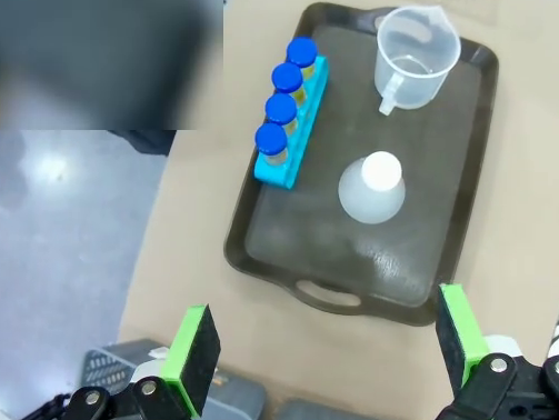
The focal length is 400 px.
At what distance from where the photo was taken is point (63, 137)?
166.1cm

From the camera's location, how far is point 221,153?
550 millimetres

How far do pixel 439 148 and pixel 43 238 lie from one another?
67.37 inches

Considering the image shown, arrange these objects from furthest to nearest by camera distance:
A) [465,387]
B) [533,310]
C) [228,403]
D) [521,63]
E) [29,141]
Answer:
[29,141] → [521,63] → [533,310] → [228,403] → [465,387]

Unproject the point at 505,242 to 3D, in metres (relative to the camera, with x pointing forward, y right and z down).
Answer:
(0.480, 0.300, 0.046)

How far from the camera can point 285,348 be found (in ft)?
1.675

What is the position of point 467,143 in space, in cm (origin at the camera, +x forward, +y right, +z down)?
(49.5, 25.1, -8.7)

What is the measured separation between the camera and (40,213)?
1.633 meters

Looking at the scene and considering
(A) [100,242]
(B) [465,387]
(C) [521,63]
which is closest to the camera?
(B) [465,387]

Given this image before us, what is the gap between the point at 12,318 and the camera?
1.608 metres

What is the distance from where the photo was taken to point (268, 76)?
552mm

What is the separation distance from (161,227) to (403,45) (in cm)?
42.0

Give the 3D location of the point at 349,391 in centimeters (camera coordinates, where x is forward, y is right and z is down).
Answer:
(49.2, 9.1, 24.0)

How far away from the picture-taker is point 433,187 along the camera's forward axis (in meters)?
0.497

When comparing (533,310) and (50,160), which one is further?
(50,160)

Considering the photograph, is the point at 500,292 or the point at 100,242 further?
the point at 100,242

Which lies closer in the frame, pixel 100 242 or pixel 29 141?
pixel 100 242

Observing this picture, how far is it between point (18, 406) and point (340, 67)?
6.931ft

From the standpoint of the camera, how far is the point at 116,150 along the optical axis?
1.601 meters

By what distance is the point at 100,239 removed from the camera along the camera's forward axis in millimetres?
1564

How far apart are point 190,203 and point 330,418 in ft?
1.108

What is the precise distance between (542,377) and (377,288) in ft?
1.380

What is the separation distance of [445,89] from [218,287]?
41.2cm
